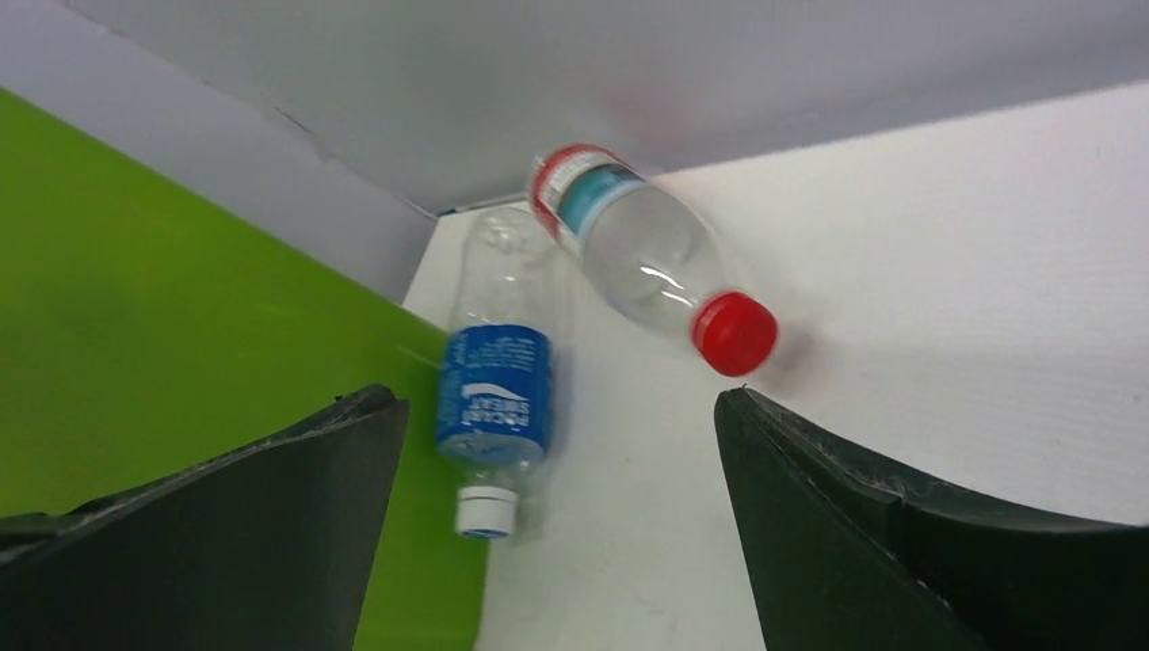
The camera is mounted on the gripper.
Estimate the camera-relative 3D coordinates of the plastic bottle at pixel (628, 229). Units: inches. Axes: x right, y down, z forward.
Answer: (1.1, -1.8, 11.4)
